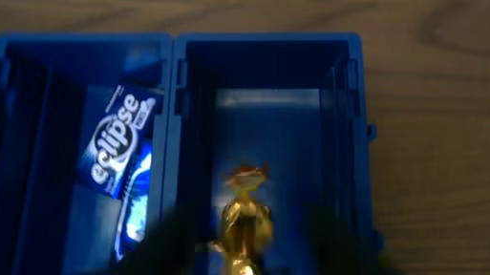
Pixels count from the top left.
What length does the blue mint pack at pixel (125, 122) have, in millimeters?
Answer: 75 millimeters, roughly.
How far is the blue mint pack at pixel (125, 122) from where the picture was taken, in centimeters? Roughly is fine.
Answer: It's about 21 centimeters away.
